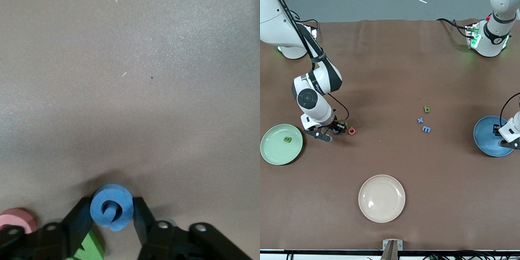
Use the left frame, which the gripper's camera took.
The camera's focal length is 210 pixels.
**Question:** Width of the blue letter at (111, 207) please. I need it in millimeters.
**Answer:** Roughly 30 mm.

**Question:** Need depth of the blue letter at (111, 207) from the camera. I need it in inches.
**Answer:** Roughly 6 in.

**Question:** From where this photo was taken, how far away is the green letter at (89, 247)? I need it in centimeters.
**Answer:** Roughly 15 cm.

